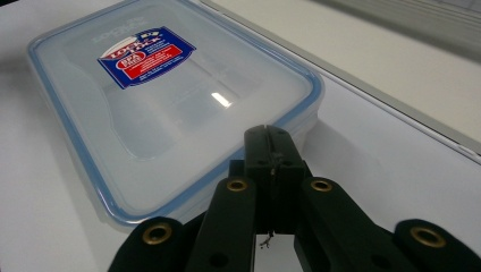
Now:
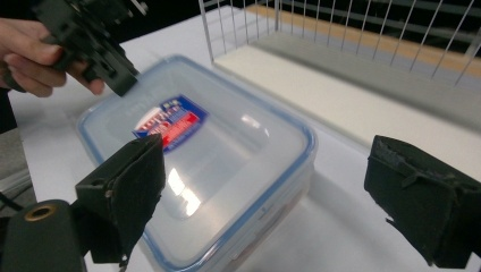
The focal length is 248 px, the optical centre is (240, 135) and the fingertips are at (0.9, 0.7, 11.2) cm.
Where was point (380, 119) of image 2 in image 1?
[395, 63]
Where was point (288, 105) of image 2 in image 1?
[288, 47]
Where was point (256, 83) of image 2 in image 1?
[250, 20]
